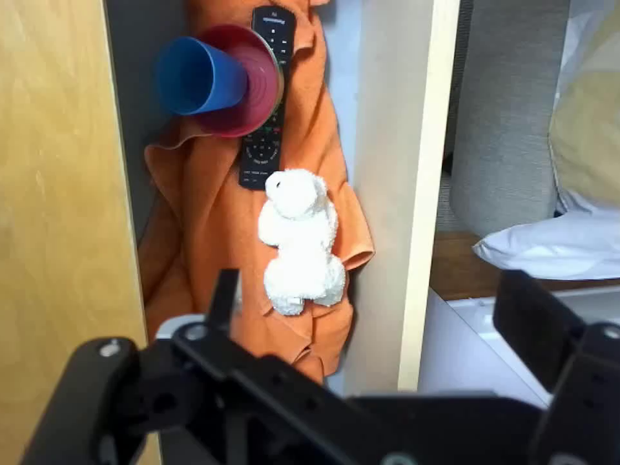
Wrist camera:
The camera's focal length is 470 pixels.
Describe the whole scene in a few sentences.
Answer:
An open drawer holds a crumpled orange cloth with a white plush toy, a black remote control, a blue cup and a reddish-pink dish or bowl on it. Black gripper parts cover much of the bottom of the view. To the right, outside the drawer, are a grey padded surface and some white and beige fabric.
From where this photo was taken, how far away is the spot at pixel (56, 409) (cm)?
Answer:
Around 8.5 cm
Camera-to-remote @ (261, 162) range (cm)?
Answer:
Around 59.6 cm
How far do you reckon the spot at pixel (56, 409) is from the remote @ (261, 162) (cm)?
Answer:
Around 52.5 cm
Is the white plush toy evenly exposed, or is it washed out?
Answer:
Washed out in places
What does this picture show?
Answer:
It shows a view from above, past a black gripper, into an open drawer containing a few household items on an orange cloth.
